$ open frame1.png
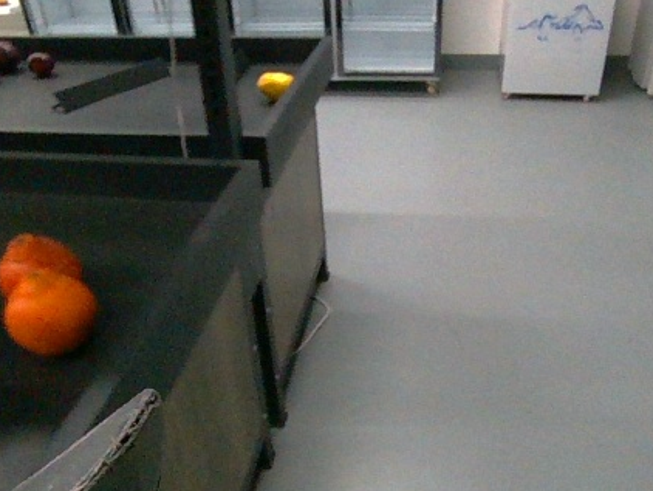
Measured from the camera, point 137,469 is three inches away.
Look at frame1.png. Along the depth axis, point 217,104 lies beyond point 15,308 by eleven inches.
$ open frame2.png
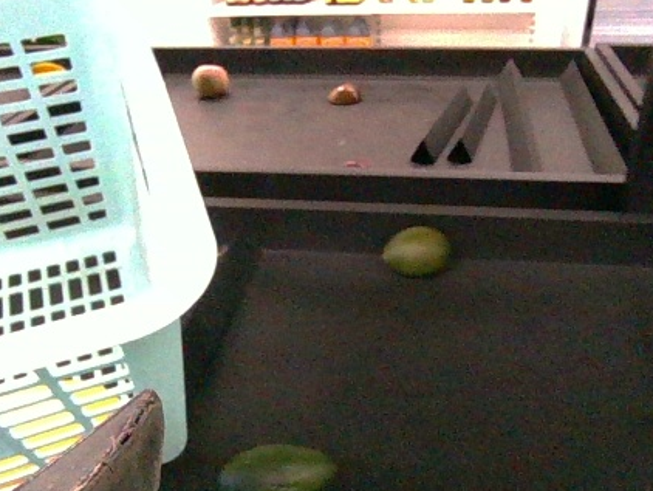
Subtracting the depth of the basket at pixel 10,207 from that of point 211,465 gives four inches.
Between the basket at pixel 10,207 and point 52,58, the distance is four inches.
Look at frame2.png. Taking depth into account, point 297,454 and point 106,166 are eleven inches apart.
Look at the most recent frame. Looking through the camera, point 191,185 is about ten inches away.
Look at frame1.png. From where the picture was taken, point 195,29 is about thirty-eight inches away.
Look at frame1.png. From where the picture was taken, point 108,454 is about three inches away.
